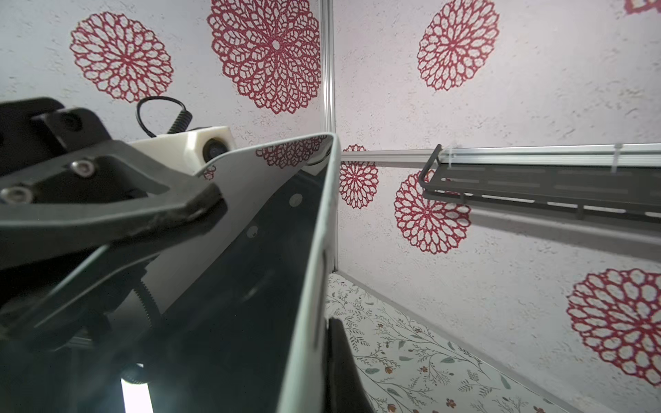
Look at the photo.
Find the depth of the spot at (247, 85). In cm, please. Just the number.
68.1
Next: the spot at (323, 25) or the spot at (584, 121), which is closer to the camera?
spot at (584, 121)
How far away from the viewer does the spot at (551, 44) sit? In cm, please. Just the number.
39.2
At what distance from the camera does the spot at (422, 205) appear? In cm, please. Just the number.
62.6
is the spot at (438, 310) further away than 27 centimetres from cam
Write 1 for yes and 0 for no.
1
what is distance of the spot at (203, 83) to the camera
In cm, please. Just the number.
61.3
